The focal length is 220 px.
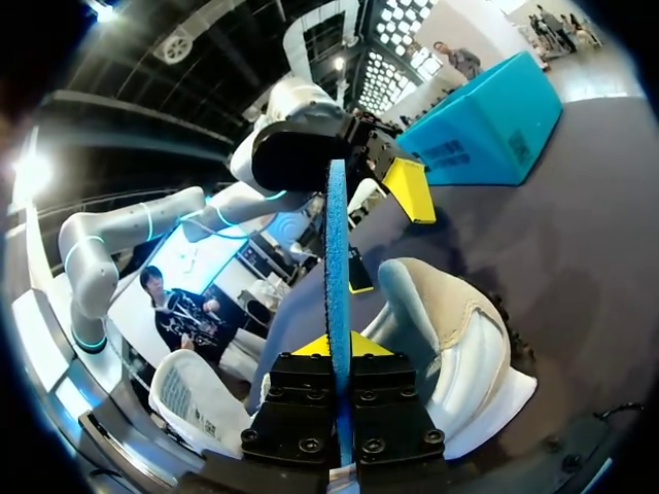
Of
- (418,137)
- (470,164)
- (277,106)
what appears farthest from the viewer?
(418,137)

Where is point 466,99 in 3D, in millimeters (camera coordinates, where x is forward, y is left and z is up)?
(183, -150, 189)

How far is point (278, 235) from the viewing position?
10.330 feet

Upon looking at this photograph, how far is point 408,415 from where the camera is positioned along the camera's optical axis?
5.4 centimetres

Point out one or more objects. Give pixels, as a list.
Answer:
- insole (336, 238)

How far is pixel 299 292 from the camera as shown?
744 millimetres

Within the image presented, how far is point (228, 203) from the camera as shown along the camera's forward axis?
0.45m

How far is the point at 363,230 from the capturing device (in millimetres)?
692

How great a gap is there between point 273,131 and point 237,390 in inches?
119.06

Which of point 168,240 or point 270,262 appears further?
point 270,262

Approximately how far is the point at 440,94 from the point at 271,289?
6.92 metres

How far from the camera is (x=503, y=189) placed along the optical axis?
0.810 feet

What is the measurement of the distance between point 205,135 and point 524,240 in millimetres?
6713

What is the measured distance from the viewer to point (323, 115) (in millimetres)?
221

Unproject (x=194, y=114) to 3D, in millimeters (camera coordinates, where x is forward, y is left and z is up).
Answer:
(3533, 3672, 3394)

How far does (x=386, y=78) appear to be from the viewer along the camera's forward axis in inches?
206.59

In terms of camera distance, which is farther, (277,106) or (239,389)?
(239,389)

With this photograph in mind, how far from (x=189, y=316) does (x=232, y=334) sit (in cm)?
38.4
